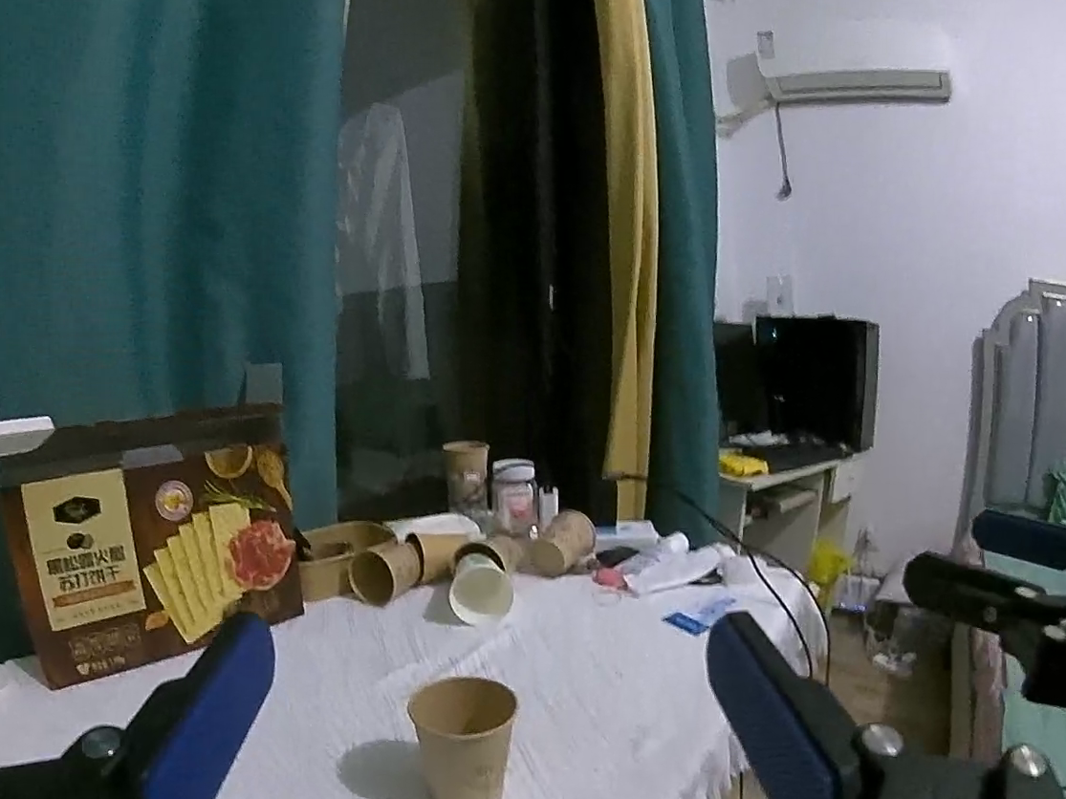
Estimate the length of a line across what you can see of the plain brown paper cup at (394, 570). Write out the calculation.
True size ≈ 9.6 cm
Opposite edges: (352, 587), (420, 560)
Size in the image = sqrt((420 - 352)^2 + (587 - 560)^2) = 73 px
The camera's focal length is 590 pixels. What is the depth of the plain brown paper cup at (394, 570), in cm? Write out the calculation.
Distance from the camera = focal length * true size / size in the image = 590 * 9.6 / 73 = 77.6 cm
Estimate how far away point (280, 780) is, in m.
0.39
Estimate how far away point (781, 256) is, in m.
2.06
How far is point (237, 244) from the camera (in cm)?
65.8
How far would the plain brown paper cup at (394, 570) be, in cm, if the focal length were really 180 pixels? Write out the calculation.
Distance from the camera = focal length * true size / size in the image = 180 * 9.6 / 73 = 23.7 cm
